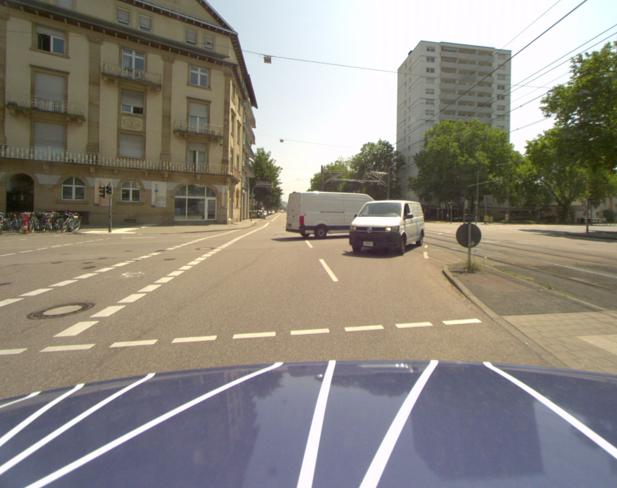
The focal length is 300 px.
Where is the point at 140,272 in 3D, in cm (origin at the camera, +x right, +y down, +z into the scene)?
(-447, 72, 866)

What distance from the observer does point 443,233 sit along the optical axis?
2379 centimetres

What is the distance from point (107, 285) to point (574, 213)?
92.1 meters

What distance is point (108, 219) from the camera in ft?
82.9

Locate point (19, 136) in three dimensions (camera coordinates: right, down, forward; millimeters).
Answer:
(-20197, -7653, 22208)

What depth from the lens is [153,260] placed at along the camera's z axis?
34.3 feet

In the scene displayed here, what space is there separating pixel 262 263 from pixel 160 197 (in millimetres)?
20955

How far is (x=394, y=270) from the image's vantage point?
27.8 feet

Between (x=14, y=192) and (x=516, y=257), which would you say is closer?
(x=516, y=257)

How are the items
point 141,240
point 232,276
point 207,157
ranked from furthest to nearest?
point 207,157
point 141,240
point 232,276

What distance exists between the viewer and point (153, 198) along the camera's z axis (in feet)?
87.1

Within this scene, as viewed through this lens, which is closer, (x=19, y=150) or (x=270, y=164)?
(x=19, y=150)

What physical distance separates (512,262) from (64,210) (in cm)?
2886

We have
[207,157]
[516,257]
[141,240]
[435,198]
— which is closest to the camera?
[516,257]

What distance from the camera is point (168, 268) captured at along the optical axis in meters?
9.12

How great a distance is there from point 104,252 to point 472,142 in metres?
60.7

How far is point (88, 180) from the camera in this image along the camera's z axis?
79.8ft

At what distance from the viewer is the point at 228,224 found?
2983 cm

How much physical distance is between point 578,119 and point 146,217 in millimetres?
38960

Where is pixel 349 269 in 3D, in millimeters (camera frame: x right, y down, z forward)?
(1230, 704, 8849)

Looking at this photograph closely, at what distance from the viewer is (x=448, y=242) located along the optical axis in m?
16.2

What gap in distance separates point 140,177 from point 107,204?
10.3 feet

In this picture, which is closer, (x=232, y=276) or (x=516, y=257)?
(x=232, y=276)
